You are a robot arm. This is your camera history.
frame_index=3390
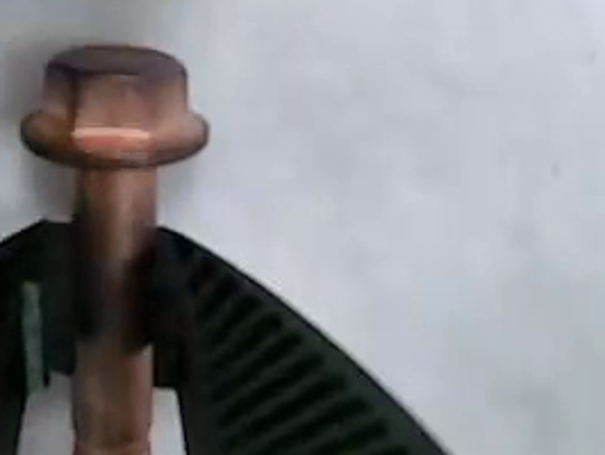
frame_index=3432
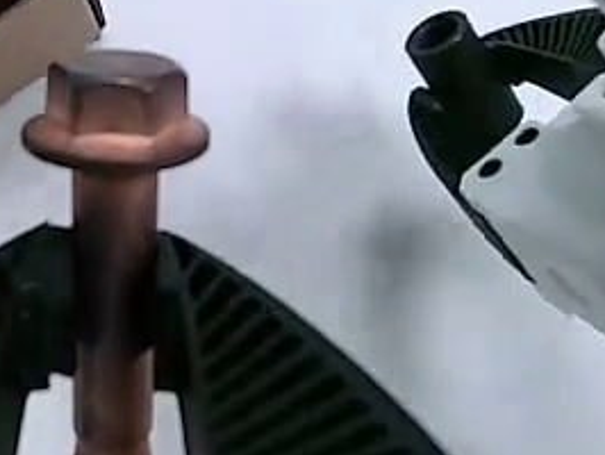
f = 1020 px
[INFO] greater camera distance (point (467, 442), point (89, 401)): point (467, 442)
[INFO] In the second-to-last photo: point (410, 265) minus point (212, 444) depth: 3.8cm
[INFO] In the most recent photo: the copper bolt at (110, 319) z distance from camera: 12.8cm
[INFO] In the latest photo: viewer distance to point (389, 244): 32.8cm
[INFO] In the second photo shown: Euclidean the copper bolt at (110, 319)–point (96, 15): 20.9cm
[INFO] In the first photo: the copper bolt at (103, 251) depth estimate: 12.1cm
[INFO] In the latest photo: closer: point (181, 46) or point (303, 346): point (303, 346)
